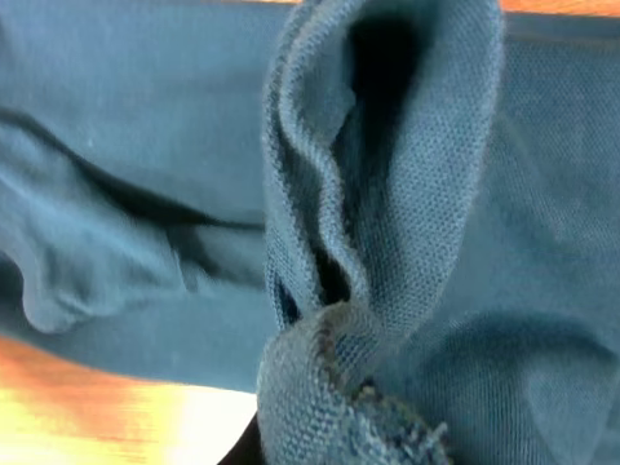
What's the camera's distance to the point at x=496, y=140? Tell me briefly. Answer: Maybe 0.179 m.
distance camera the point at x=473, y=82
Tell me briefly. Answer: The camera is 0.111 m from the point at x=473, y=82.
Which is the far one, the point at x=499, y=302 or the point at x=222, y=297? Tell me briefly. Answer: The point at x=222, y=297 is the farther one.
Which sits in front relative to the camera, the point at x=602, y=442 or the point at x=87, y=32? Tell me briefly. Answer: The point at x=602, y=442, by the look of it.
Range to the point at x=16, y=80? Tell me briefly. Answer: 0.254 m or so.
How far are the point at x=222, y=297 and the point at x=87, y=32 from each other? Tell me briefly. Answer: It comes to 0.166 m.
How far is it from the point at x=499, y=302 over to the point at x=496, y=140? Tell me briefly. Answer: I'd say 0.075 m.
